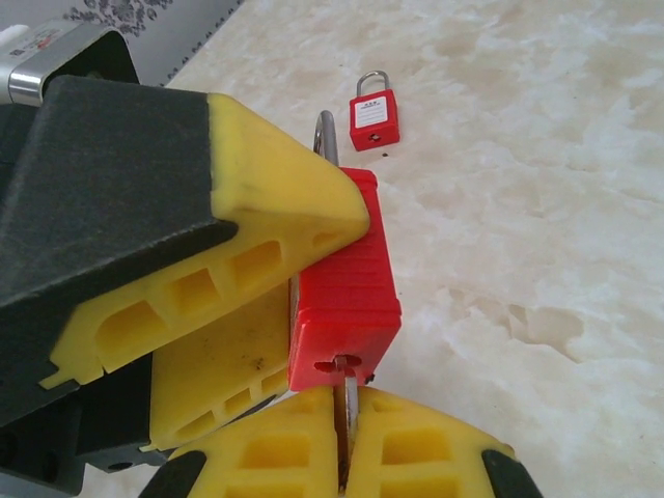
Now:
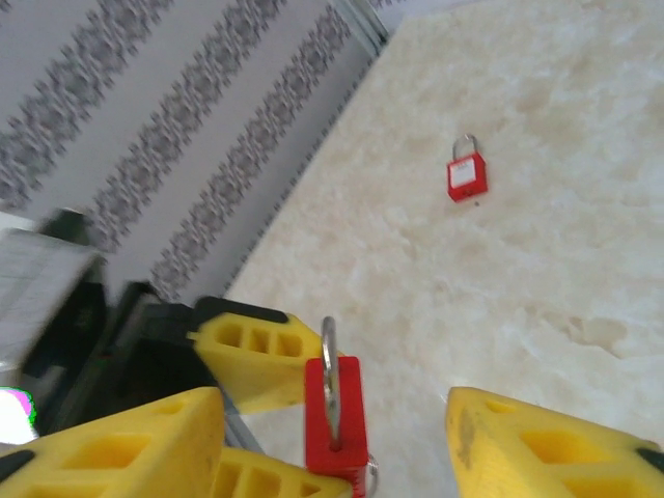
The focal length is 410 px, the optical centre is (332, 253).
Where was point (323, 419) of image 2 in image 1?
moved
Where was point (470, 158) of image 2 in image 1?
[382, 95]
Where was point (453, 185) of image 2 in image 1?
[358, 126]
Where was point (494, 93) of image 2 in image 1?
[409, 32]
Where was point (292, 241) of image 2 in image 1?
hidden
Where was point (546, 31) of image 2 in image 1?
out of view
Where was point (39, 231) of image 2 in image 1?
moved
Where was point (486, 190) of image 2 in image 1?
[397, 138]
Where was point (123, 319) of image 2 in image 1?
moved
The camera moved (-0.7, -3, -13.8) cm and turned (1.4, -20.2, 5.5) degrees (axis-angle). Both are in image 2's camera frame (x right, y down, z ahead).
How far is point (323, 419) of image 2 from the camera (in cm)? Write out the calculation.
Same point in image 1: it moved, so can't triangulate
Estimated depth ≈ 13.8 cm
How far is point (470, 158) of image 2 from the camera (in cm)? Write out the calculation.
Same point in image 1: (382, 95)
Lens distortion: small
Corrected for the turn = (382, 95) rotated by (-1.4, 20.2, -5.5) degrees = (523, 78)
Parallax in y = 78 − 158 = -80 px
Pixels from centre = 78 − 253 = -175 px
Depth = (focal length × move down − pixels from centre × move ahead) ÷ parallax = (410 × (-3) − (-175) × (-13.8)) ÷ (-80) = (-1230 − 2415) ÷ (-80) = -3645 ÷ (-80) = 45.6 cm
